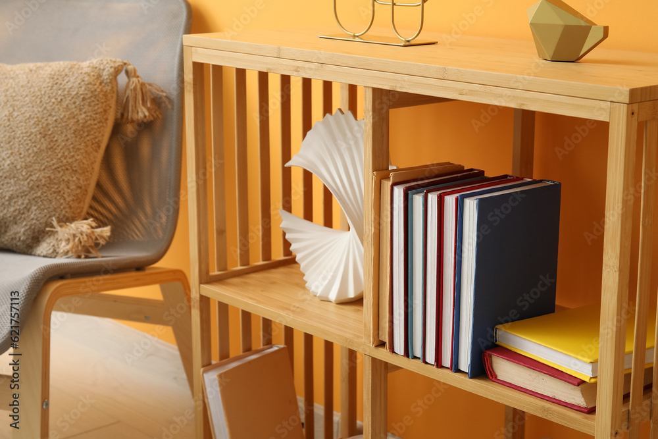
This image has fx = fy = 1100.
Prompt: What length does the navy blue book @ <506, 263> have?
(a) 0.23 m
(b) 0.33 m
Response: a

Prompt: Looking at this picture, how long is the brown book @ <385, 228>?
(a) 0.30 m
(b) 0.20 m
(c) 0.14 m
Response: b

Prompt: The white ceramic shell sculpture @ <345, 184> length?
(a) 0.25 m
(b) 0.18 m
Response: a

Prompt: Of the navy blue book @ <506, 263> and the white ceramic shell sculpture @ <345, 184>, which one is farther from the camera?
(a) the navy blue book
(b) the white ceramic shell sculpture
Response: b

